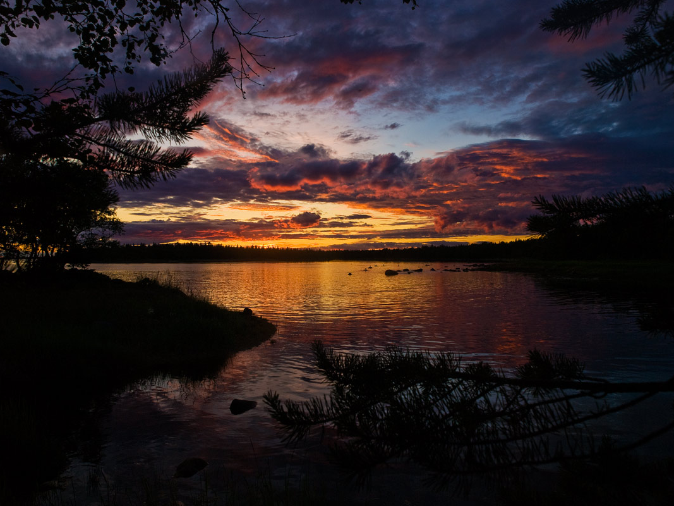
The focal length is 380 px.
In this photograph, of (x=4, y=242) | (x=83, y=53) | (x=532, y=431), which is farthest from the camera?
(x=4, y=242)

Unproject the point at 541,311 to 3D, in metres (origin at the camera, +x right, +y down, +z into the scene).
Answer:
(14.98, 4.29, 28.10)

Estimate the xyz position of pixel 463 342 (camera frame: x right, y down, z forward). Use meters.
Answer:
(5.96, 4.21, 18.07)

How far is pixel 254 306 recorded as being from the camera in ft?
111

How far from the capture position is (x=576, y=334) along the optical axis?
63.1 ft

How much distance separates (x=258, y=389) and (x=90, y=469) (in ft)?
16.3

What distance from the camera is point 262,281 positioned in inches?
2671

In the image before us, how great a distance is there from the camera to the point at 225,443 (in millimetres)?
7507

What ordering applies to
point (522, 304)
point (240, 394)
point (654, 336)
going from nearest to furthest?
point (654, 336)
point (240, 394)
point (522, 304)

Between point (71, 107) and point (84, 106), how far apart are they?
0.31 ft

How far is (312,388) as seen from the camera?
1086 cm

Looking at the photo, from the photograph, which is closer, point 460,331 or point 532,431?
point 532,431

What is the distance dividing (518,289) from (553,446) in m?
42.8

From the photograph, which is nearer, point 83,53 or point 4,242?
point 83,53

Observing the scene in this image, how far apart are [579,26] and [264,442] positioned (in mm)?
7911

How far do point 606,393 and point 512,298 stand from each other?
38.4m

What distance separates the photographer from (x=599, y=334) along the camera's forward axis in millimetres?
18954

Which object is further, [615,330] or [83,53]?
[615,330]

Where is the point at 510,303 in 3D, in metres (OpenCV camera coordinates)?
(14.96, 4.38, 32.96)

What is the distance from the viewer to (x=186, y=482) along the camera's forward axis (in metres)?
6.01

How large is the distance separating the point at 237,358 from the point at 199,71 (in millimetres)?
12712

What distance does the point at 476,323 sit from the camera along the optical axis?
77.6 feet

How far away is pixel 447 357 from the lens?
258 centimetres
